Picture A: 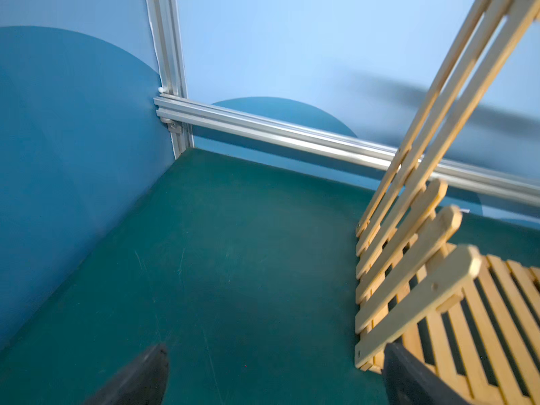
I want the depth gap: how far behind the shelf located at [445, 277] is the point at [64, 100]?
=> 15.5cm
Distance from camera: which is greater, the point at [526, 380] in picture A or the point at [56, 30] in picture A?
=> The point at [56, 30] in picture A
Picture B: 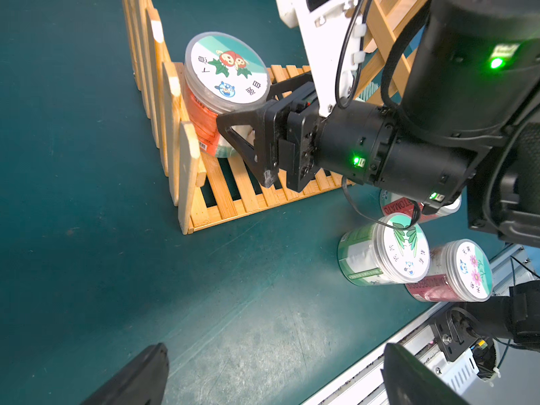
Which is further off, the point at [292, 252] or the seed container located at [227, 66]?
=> The point at [292, 252]
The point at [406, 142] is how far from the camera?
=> 15.6cm
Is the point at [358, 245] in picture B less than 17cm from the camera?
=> No
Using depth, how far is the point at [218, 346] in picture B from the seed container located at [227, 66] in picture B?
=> 26.7cm
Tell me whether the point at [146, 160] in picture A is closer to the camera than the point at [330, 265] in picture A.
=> No
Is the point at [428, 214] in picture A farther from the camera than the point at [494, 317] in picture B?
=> No
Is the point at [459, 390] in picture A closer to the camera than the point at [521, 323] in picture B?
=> Yes
